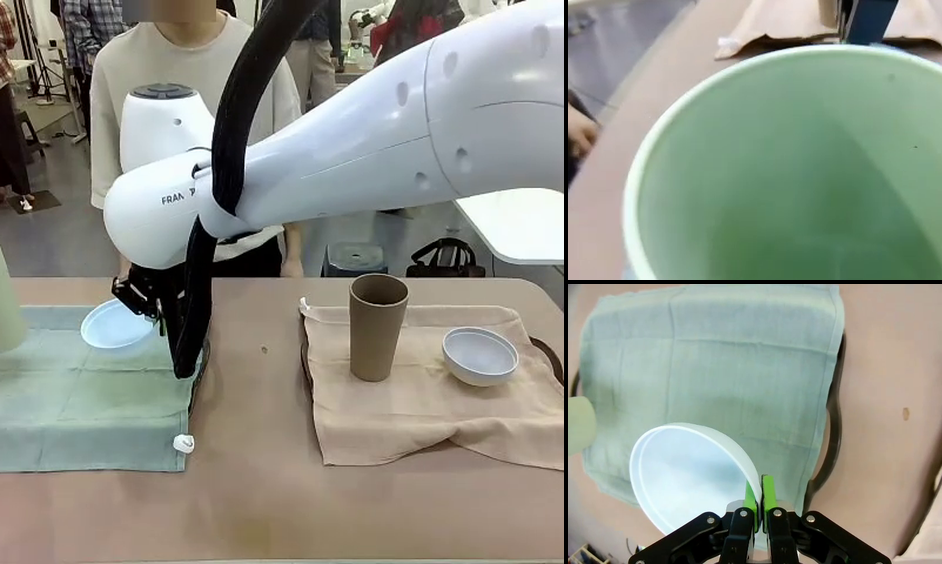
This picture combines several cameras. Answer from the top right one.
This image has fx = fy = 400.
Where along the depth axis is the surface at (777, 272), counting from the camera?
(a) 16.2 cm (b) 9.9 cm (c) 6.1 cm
(a) 16.2 cm
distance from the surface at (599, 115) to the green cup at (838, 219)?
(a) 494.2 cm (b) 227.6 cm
(b) 227.6 cm
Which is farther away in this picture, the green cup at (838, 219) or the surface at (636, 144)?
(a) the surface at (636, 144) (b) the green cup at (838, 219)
(a) the surface at (636, 144)
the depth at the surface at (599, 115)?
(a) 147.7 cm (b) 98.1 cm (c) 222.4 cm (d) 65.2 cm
(c) 222.4 cm
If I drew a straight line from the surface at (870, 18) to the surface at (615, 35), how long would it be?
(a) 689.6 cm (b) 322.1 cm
(b) 322.1 cm
